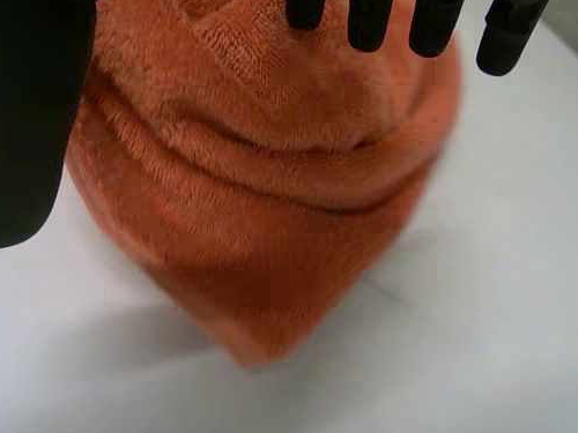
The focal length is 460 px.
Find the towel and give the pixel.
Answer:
(266, 193)

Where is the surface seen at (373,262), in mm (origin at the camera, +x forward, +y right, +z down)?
(246, 46, 25)

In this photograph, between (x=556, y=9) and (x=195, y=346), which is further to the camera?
(x=556, y=9)

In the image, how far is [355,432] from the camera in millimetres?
195

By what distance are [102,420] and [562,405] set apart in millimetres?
222

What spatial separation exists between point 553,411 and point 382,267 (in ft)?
0.366

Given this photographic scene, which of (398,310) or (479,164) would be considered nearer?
(398,310)

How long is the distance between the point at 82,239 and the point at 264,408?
110 millimetres

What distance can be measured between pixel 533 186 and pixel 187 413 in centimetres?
29.9

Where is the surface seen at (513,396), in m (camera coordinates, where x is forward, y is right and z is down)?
(0.229, 0.113, 0.090)

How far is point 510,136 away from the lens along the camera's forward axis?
1.254 ft

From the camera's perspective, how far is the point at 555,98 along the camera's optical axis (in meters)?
0.472

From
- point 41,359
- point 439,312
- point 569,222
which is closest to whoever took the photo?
point 41,359

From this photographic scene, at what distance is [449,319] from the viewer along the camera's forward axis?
0.797 ft

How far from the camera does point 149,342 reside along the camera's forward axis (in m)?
0.192

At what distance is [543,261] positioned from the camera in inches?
11.70

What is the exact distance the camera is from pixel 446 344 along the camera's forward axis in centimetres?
23.3

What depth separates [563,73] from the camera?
1.734 ft
